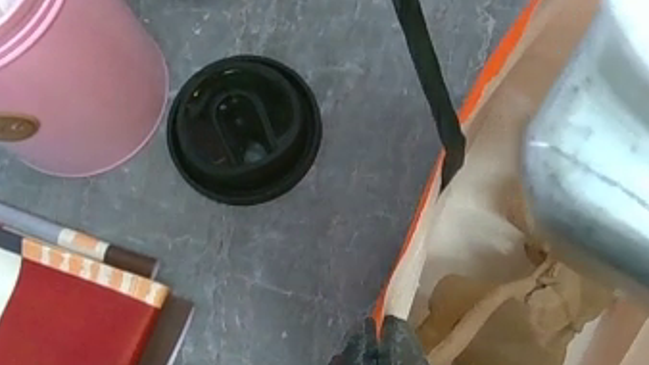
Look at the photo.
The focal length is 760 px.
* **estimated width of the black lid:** 9 centimeters
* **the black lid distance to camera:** 42 centimeters
